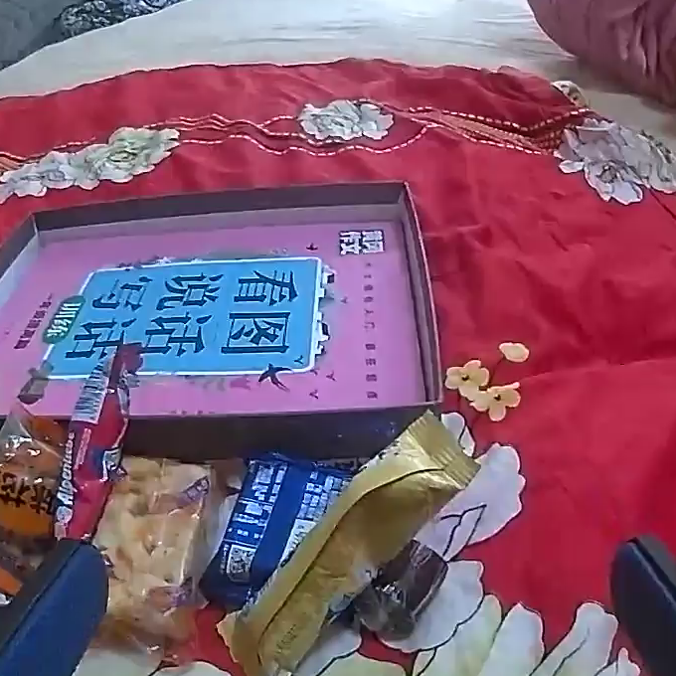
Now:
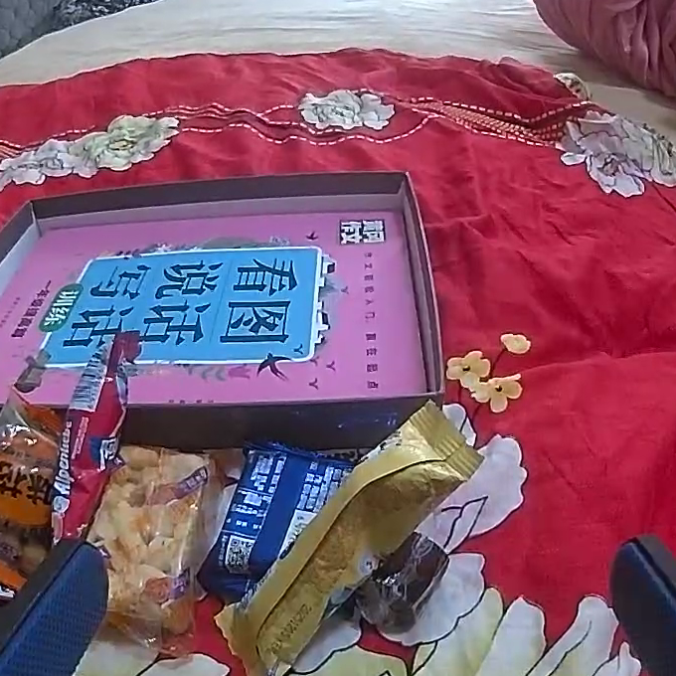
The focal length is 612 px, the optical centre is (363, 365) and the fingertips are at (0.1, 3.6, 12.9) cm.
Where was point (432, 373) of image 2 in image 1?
[431, 382]
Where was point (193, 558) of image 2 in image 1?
[195, 567]
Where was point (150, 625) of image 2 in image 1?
[153, 633]
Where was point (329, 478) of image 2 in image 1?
[329, 487]
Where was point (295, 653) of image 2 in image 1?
[296, 660]
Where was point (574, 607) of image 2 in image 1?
[572, 614]
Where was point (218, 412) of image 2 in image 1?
[219, 422]
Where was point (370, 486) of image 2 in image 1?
[368, 495]
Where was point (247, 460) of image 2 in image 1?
[248, 470]
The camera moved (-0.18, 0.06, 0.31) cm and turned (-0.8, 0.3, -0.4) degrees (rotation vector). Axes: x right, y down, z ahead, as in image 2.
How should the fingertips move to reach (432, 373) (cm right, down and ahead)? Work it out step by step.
Same point in image 1: (431, 382)
Lens distortion: small
Without the rotation = (431, 382) rotated by (0.8, -0.3, 0.4) degrees = (428, 374)
Shift in x = 428 - 432 = -4 px, too small to triangulate
Depth ≈ 29.3 cm
Right of the camera = (x - centre x) · depth / focal length = (432 - 363) · 29.3 / 612 = 3.3 cm
Down from the camera = (y - centre y) · depth / focal length = (373 - 365) · 29.3 / 612 = 0.4 cm
From the fingertips = (right, down, depth) - fingertips = (3.3, 0.4, 29.3) - (0.1, 3.6, 12.9) = (3.2, -3.2, 16.4) cm
If I closed now, would that point be between the fingertips? no
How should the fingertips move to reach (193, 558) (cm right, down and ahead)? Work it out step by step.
Same point in image 1: (195, 567)
Lens distortion: too large to triangulate
Depth ≈ 22.3 cm
Right of the camera ≈ -6.6 cm
Down from the camera ≈ 7.5 cm
From the fingertips = (right, down, depth) - fingertips = (-6.6, 7.5, 22.3) - (0.1, 3.6, 12.9) = (-6.7, 3.9, 9.4) cm
If I closed now, would that point be between the fingertips? no
